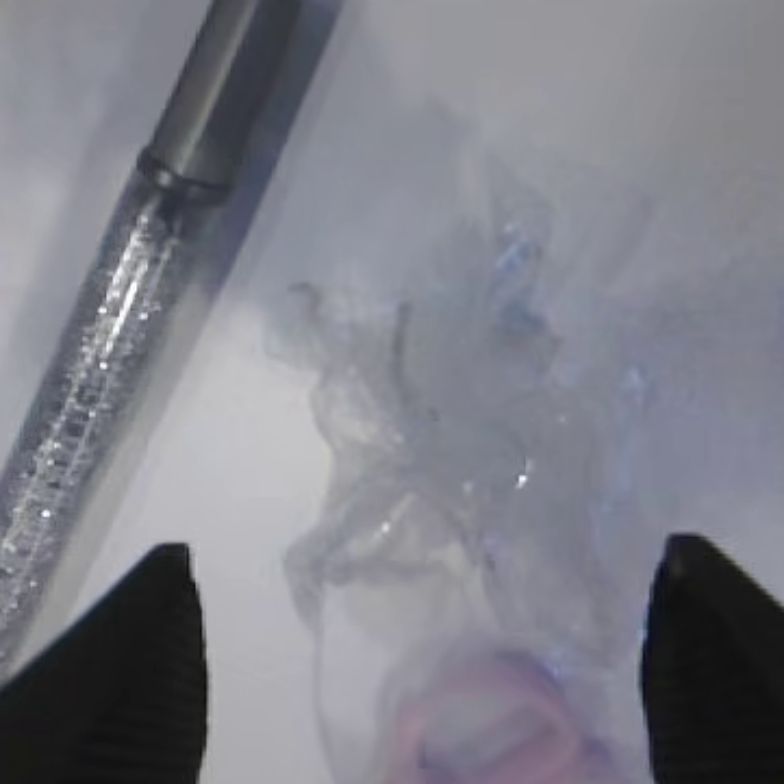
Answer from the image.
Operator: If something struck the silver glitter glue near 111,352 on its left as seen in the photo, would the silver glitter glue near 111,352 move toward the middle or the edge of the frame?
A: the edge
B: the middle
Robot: B: the middle
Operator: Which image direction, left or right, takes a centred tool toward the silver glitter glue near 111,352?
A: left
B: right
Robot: A: left
